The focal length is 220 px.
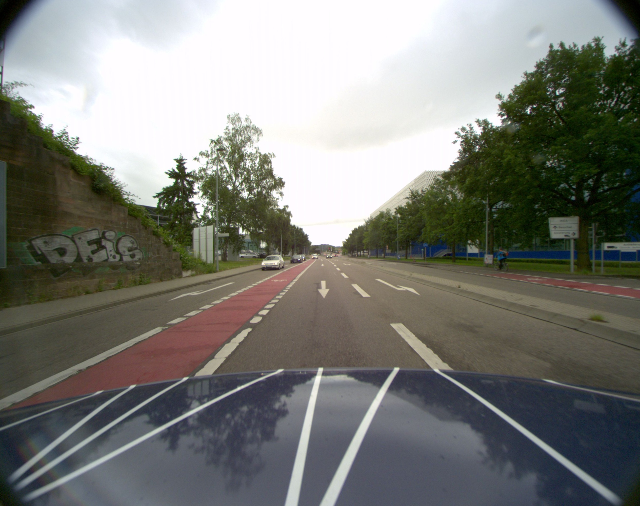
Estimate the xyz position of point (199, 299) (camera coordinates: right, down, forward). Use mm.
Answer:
(-4643, 1679, 8559)

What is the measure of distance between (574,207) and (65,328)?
2670 cm

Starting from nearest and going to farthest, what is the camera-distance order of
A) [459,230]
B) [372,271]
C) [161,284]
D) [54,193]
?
[54,193]
[161,284]
[372,271]
[459,230]

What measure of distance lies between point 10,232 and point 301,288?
9137 millimetres

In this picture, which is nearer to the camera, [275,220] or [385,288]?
[385,288]

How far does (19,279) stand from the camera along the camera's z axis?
6.40 m

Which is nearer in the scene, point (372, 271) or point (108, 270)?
point (108, 270)

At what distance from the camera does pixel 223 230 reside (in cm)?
3036

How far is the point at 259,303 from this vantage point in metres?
7.71

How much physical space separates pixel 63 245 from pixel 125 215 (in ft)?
9.14

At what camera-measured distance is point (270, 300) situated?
26.7 ft

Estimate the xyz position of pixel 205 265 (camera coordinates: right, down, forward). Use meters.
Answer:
(-8.62, 0.77, 16.78)

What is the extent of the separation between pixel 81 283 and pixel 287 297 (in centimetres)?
735

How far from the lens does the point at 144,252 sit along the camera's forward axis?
11.0 m

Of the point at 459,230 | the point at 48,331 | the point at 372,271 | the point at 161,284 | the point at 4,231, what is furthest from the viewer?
the point at 459,230

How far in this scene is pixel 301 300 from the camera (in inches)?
313

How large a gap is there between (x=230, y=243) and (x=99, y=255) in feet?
84.2

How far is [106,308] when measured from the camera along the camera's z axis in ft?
23.0

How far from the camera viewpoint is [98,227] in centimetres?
876

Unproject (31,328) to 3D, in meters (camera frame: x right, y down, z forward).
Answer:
(-6.64, 1.68, 5.14)

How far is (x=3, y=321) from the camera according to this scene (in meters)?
5.57

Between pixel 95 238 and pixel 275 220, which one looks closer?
pixel 95 238

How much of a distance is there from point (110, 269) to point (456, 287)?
567 inches
